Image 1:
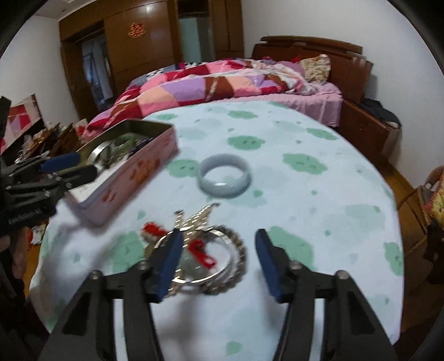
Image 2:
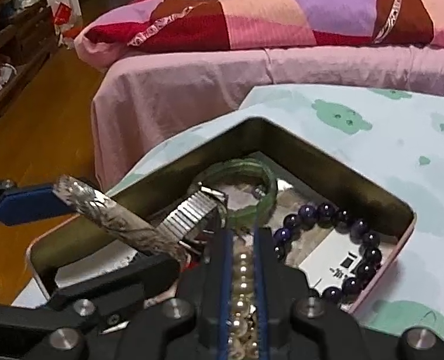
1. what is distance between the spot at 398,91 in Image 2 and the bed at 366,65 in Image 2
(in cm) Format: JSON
{"estimate_cm": 46.1}
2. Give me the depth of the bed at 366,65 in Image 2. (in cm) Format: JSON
{"estimate_cm": 77.3}
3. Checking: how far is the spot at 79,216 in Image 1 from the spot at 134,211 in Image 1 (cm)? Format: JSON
{"estimate_cm": 9.9}
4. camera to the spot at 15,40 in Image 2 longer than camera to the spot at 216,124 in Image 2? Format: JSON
{"estimate": true}
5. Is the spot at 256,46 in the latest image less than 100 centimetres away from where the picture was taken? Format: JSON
{"estimate": true}
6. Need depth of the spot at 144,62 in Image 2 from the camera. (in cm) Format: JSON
{"estimate_cm": 80.5}
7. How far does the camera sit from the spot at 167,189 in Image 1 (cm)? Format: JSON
{"estimate_cm": 22.1}
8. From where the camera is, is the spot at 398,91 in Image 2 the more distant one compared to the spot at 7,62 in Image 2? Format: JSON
{"estimate": false}
